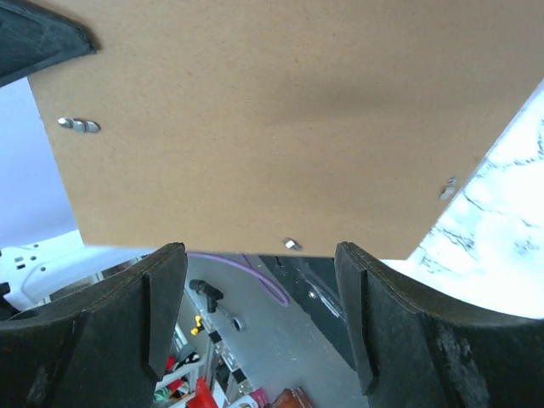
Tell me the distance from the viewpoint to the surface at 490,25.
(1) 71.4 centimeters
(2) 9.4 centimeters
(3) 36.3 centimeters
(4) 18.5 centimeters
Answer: 4
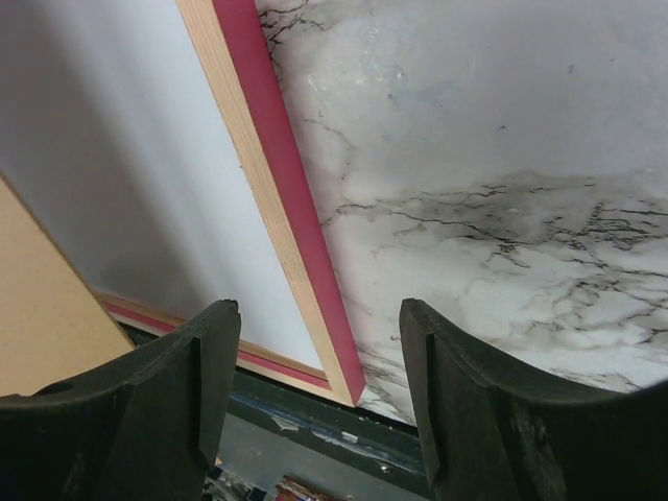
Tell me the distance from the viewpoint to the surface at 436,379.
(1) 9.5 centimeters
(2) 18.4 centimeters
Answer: 1
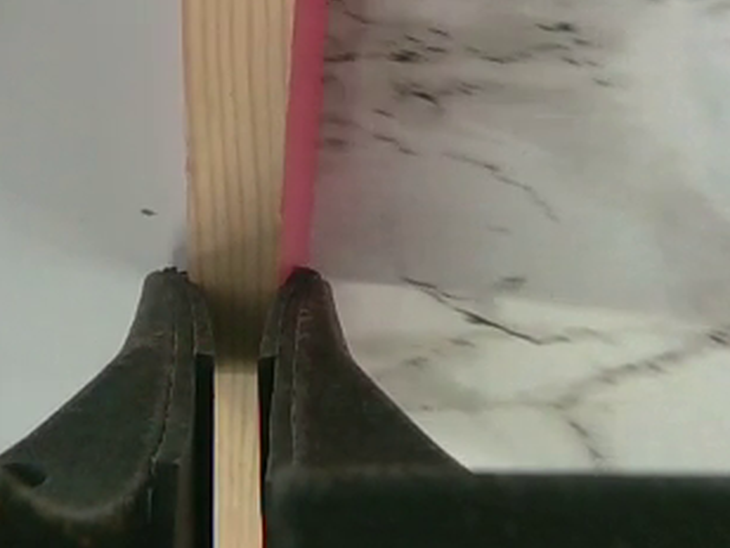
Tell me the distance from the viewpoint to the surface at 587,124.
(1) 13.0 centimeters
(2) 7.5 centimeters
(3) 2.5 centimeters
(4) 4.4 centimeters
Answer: 1
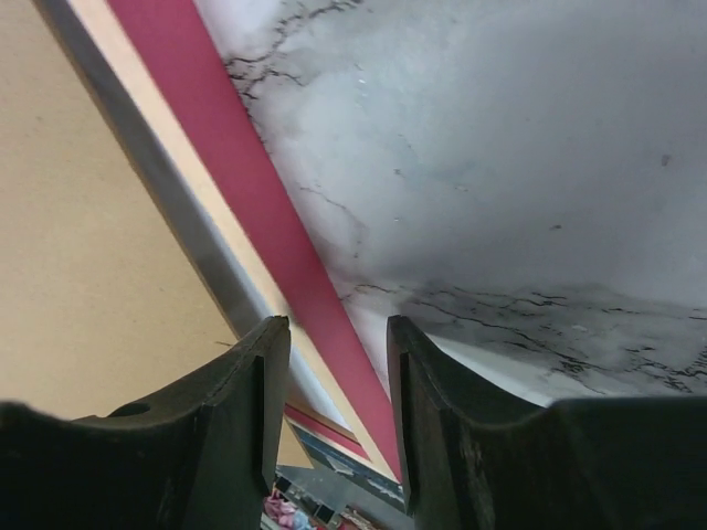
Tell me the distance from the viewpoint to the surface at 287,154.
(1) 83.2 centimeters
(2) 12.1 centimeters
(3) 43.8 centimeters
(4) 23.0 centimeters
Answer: 2
